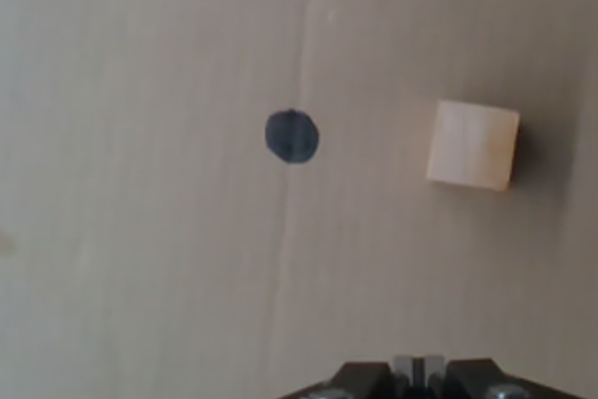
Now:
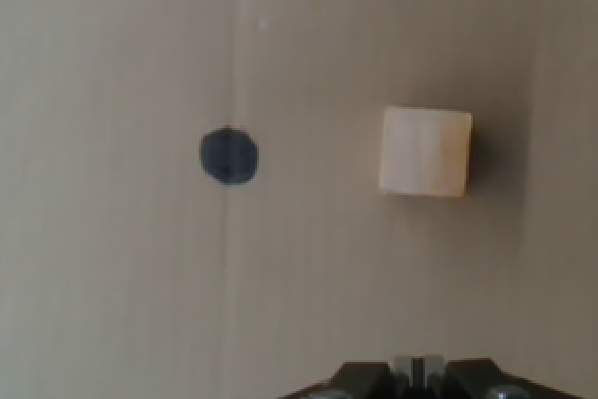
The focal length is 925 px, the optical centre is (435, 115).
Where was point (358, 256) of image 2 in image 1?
[405, 239]
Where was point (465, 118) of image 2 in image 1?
[513, 116]
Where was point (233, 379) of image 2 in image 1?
[281, 344]
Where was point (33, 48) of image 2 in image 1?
[124, 24]
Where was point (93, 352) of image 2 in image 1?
[157, 307]
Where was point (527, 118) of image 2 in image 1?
[575, 122]
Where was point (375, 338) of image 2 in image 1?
[415, 318]
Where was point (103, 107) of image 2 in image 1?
[182, 83]
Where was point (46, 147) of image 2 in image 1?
[129, 115]
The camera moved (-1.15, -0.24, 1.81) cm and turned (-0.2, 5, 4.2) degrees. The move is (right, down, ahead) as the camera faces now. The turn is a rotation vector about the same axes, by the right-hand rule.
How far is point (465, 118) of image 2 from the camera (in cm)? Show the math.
Same point in image 1: (513, 116)
Lens distortion: small
Corrected for the turn = (513, 116) rotated by (0.2, -5, -4.2) degrees = (432, 110)
Disparity in x = 432 - 465 = -33 px
Pixels from centre = 432 - 435 = -3 px
Depth = (focal length * move right - pixels from centre * move ahead) / disparity = (925 * (-1.15) - (-3) * 1.81) / (-33) = (-1063.75 - (-5.43)) / (-33) = -1058.32 / (-33) = 32.1 cm
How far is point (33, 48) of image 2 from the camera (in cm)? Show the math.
Same point in image 1: (124, 24)
Lens distortion: small
Corrected for the turn = (124, 24) rotated by (0.2, -5, -4.2) degrees = (25, 44)
Disparity in x = 25 - 33 = -8 px, too small to triangulate
Depth ≈ 33.6 cm
